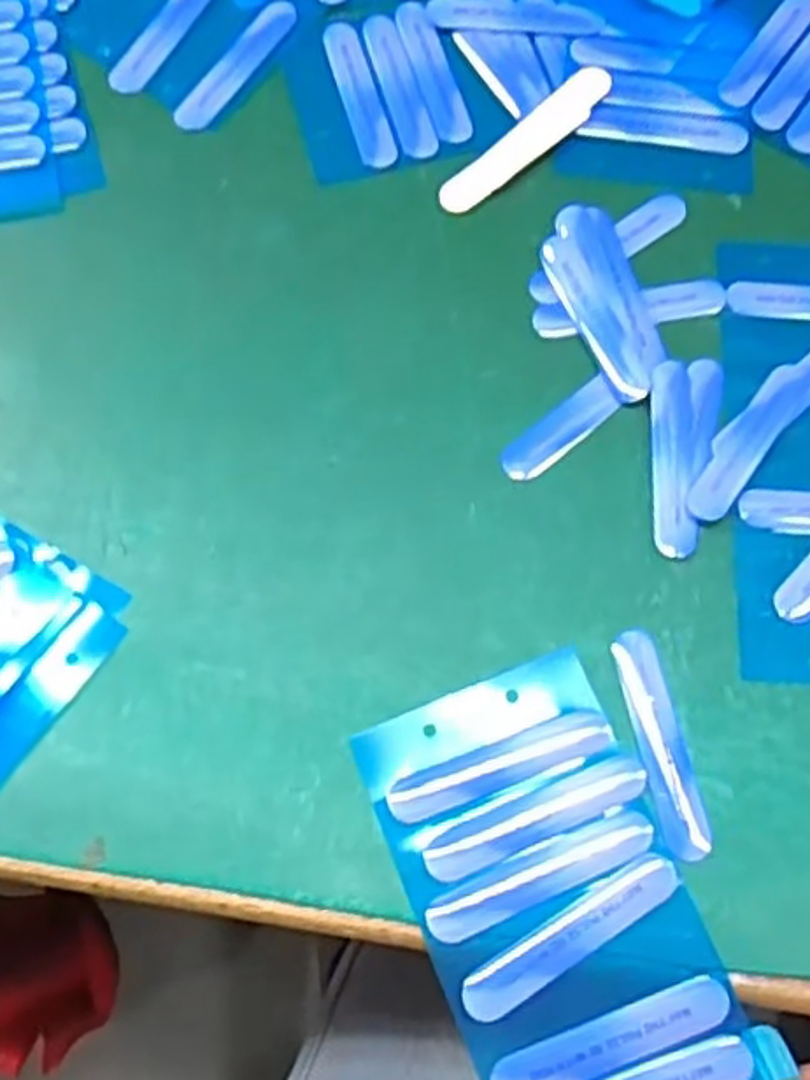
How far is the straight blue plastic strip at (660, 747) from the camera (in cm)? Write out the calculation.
Edge pixels: (628, 630), (695, 863)
Real size ~ 5.4 cm
Size in pixels = sqrt((695 - 628)**2 + (863 - 630)**2) = 242 px
Focal length ~ 1010 px
Distance = focal length * real size / size in pixels = 1010 * 5.4 / 242 = 22.5 cm
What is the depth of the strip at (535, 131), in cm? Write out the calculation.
Edge pixels: (445, 212), (609, 73)
Real size ~ 5.9 cm
Size in pixels = sqrt((609 - 445)**2 + (212 - 73)**2) = 215 px
Distance = focal length * real size / size in pixels = 1010 * 5.9 / 215 = 27.7 cm
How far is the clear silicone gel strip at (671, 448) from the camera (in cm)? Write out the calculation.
Edge pixels: (671, 360), (676, 560)
Real size ~ 4.9 cm
Size in pixels = sqrt((676 - 671)**2 + (560 - 360)**2) = 200 px
Distance = focal length * real size / size in pixels = 1010 * 4.9 / 200 = 24.7 cm
